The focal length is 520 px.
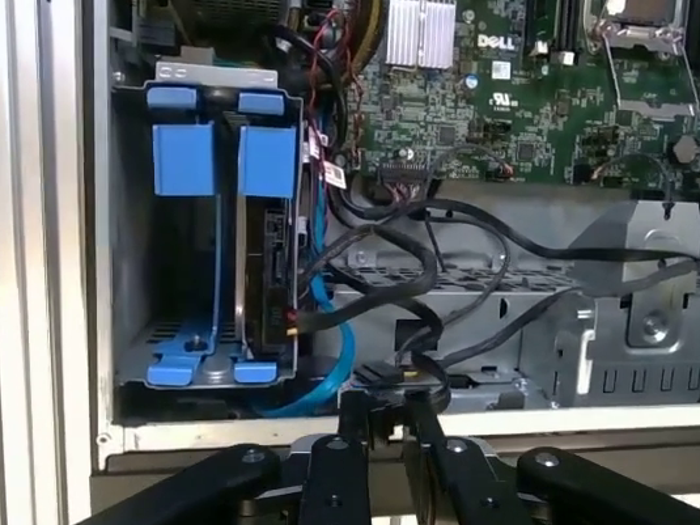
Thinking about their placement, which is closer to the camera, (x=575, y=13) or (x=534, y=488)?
(x=534, y=488)

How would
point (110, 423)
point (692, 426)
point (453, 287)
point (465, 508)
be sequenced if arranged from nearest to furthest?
point (465, 508) < point (110, 423) < point (692, 426) < point (453, 287)

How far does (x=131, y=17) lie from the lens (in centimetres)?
19.5

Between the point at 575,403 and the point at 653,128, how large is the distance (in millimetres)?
251

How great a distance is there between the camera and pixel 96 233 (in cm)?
17.9

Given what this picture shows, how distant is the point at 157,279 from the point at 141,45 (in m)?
0.125

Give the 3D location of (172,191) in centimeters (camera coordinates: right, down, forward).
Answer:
(-6.6, -2.6, 19.2)

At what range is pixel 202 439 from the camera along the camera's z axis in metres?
0.192

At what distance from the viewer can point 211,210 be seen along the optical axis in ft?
1.059

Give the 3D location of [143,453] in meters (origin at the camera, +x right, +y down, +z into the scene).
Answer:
(-0.076, 0.070, 0.189)

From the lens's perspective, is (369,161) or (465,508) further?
(369,161)

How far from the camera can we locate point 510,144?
358mm

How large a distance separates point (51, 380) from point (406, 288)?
0.275 metres

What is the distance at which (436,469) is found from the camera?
0.106m

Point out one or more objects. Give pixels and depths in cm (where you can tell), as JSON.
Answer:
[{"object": "cables", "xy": [423, 283]}, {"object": "heat sink", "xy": [421, 32], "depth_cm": 32.7}]

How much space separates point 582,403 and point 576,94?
23.0 centimetres

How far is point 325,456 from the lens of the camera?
0.353 feet

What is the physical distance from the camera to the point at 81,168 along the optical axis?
322 mm
